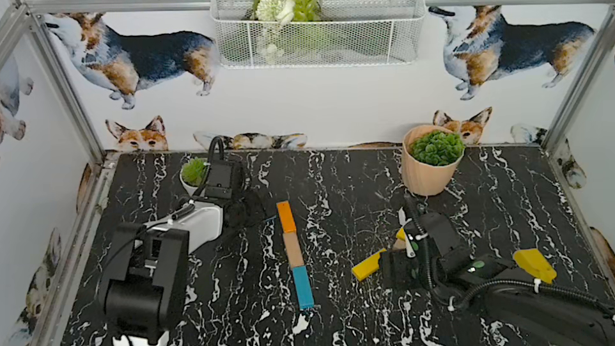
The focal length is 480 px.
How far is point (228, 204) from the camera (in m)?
0.815
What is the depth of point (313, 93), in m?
1.140
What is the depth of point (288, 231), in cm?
106.8
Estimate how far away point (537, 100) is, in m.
1.175
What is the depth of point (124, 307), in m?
0.577
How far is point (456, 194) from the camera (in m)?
1.153
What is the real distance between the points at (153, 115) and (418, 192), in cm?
67.3
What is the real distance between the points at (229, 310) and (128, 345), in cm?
37.6
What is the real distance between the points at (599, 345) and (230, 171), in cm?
61.6
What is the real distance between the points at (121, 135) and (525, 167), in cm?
104.0
